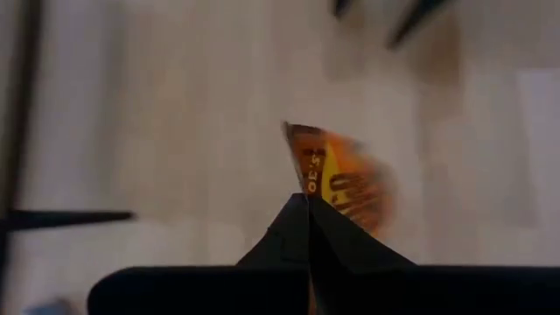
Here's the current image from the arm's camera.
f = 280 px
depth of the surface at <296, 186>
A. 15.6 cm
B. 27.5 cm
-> B
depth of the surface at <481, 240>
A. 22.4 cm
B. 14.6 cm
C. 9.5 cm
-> A
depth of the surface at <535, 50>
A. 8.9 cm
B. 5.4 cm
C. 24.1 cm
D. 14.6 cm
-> C
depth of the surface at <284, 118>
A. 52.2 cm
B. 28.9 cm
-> B
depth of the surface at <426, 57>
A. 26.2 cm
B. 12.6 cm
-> A
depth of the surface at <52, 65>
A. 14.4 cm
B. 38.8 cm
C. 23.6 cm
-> B
